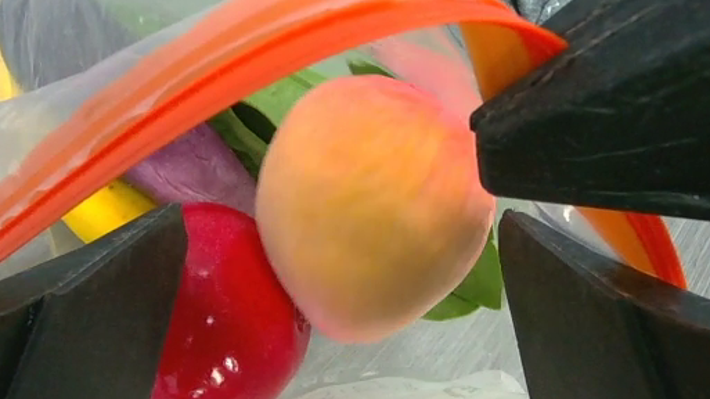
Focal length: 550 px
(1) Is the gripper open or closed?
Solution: Partly open, around a fruit
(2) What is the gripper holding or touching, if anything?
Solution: Its fingers are around a peach-like fruit and seem to be touching or about to grip it.
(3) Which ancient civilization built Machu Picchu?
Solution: The Inca
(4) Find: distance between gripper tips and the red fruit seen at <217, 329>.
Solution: 47 mm.
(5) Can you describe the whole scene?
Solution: Dark gripper fingers surround a round, peach-like fruit in a clear plastic bag with an orange edge. A shiny red fruit sits beside it, with purple and yellow items and green leaves behind. A grey metallic-looking surface shows underneath.
